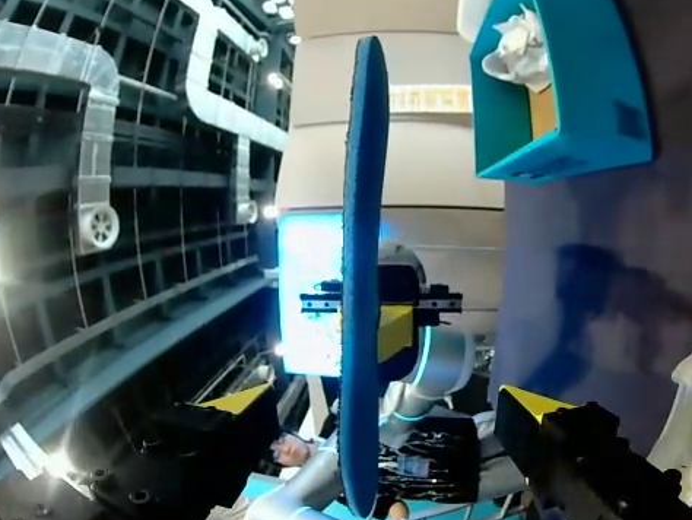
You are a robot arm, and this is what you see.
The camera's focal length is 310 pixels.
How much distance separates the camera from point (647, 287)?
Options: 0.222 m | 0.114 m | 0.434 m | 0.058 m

0.222 m

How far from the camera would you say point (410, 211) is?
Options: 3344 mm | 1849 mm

1849 mm

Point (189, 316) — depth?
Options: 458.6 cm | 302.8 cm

458.6 cm

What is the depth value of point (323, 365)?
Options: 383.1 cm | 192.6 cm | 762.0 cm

192.6 cm

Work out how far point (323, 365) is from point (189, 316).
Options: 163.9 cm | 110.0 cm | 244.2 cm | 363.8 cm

363.8 cm

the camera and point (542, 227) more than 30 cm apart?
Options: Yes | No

Yes

